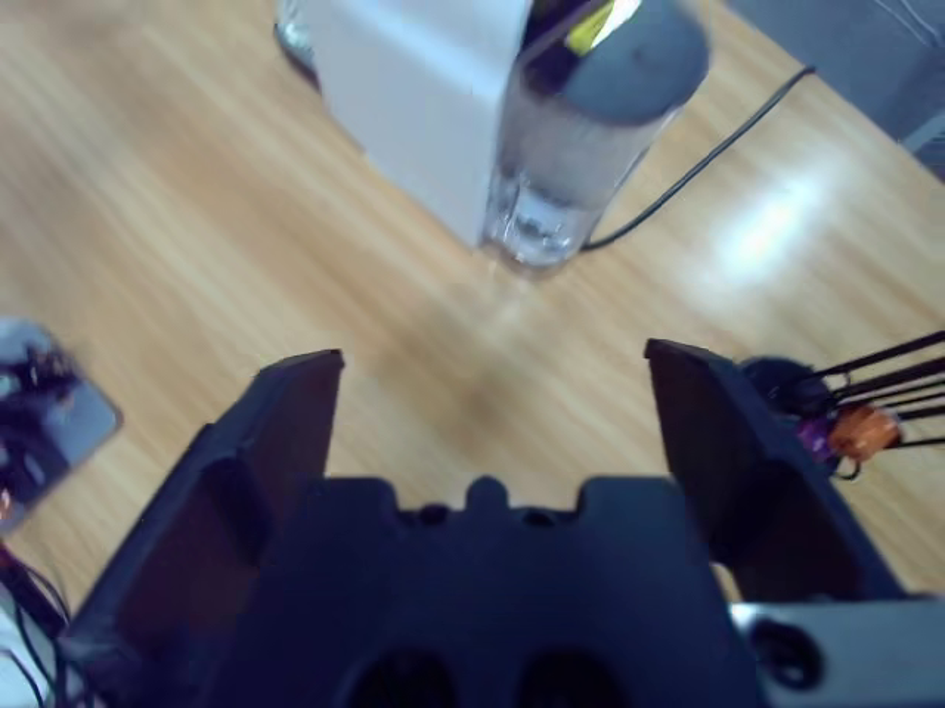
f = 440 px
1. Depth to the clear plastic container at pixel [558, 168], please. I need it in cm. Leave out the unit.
24.5
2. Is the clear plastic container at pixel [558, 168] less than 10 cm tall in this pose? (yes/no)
No
